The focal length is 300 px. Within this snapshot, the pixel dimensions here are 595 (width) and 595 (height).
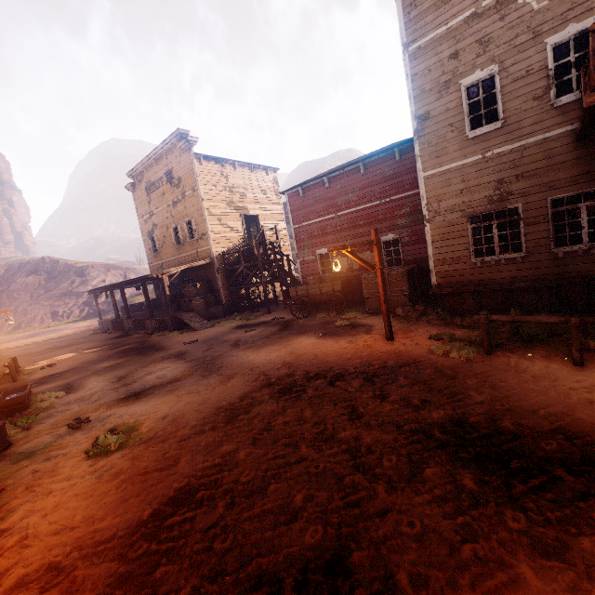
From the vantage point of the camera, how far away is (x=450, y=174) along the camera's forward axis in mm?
9727

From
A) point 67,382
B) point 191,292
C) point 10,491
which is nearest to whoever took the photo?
point 10,491

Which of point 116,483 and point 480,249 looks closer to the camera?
point 116,483

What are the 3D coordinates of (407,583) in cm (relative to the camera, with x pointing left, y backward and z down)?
(-92, -248, 239)

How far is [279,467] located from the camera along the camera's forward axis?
13.9 feet

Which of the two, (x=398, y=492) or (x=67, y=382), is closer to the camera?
(x=398, y=492)

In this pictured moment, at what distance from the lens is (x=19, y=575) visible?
3234mm

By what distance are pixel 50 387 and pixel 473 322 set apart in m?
14.7

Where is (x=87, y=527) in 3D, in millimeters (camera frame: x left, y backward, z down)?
(2643, -3750, 2900)

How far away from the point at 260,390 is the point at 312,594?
15.2ft

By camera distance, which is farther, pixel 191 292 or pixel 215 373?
pixel 191 292

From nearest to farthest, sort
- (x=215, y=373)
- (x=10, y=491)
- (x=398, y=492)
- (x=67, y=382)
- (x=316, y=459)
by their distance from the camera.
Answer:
(x=398, y=492), (x=316, y=459), (x=10, y=491), (x=215, y=373), (x=67, y=382)

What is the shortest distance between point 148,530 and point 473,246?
1072 centimetres

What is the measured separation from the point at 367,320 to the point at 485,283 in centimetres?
440

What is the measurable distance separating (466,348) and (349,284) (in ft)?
31.3

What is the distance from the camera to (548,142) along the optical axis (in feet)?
26.6

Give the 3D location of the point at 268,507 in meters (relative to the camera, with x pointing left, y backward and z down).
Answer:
(0.35, -3.54, 2.50)

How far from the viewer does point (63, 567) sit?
10.6 ft

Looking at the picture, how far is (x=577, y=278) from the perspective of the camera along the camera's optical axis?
8.20m

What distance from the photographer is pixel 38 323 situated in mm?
47562

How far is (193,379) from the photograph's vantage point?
8.71 meters

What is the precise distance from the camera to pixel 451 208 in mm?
9906

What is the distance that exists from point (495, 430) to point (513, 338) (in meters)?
4.28
